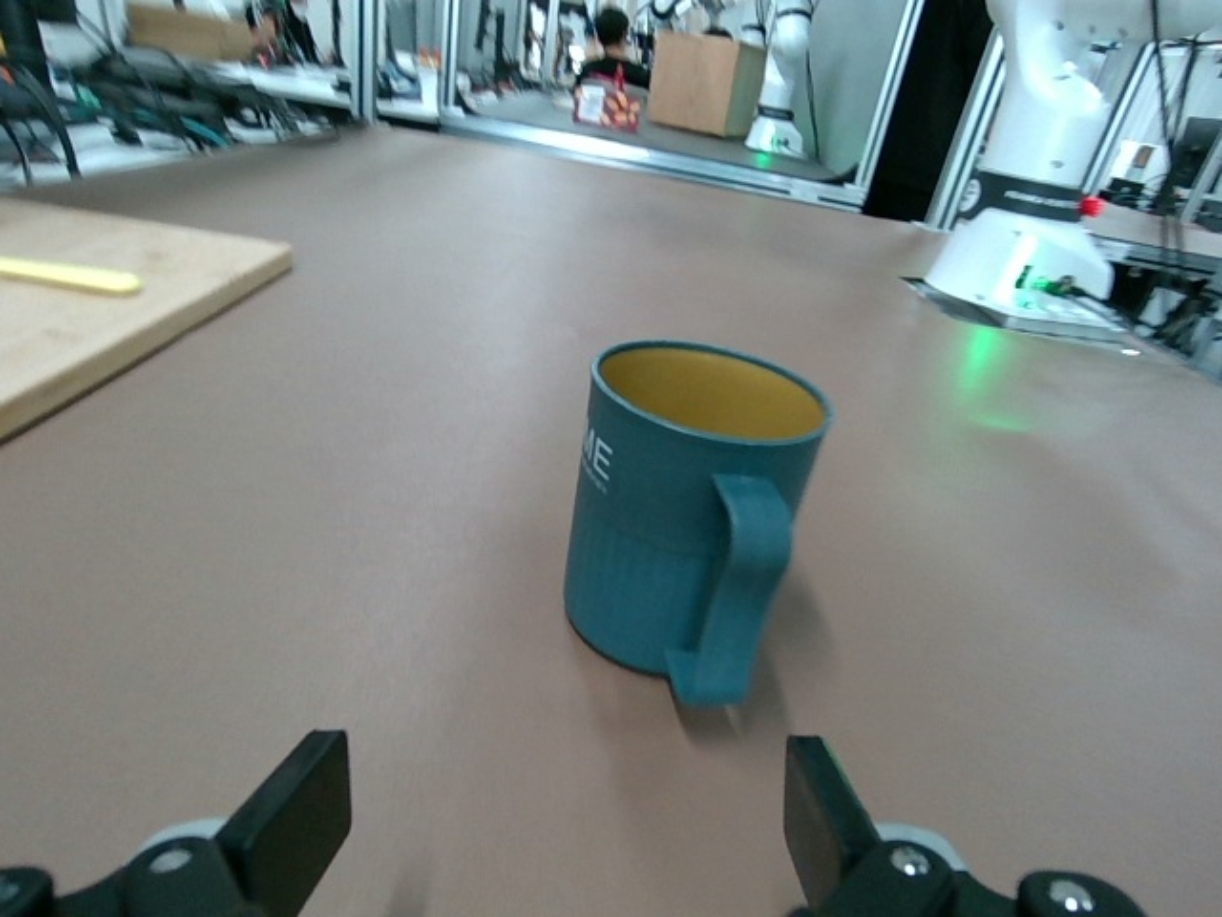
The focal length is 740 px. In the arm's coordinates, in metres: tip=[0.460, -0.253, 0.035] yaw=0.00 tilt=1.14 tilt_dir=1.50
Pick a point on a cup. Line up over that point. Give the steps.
Cup: pixel (701, 440)
Where the gripper would land: (550, 870)
Error right in the image: about 0.030 m
Error up in the image: about 0.076 m
Image right, in the arm's axes = (cos(yaw), sin(yaw)) = (cos(0.00), sin(0.00)) = (1.000, 0.000)
Image up, in the arm's axes = (-sin(yaw), cos(yaw)) = (0.000, 1.000)
Move = error right * image right + error up * image up = 0.030 * (1.000, 0.000) + 0.076 * (0.000, 1.000) = (0.030, 0.076) m
New position = tip + move = (0.460, -0.253) + (0.030, 0.076) = (0.490, -0.177) m
Distance to move = sqrt(0.030^2 + 0.076^2) = 0.082 m
Lined up before the move (within 0.02 m)? 0.082 >= 0.02, so no
